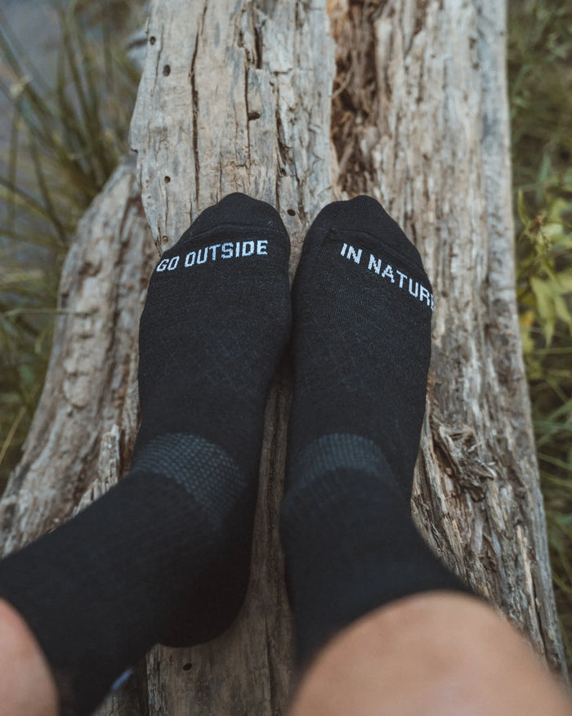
camera to the black sock located at (356, 422) distance pls
In millimeters, please. Reply in plain English. Answer: The camera is separated from the black sock located at (356, 422) by 567 mm.
What's the actual width across the black sock located at (356, 422) (millimeters)? Reply in plain English. Answer: The black sock located at (356, 422) is roughly 78 mm across.
What is the distance between the camera and the sock toe located at (364, 225) (millimeters)? Reply in plain English. Answer: Along the camera's viewing axis, the sock toe located at (364, 225) is 670 mm out.
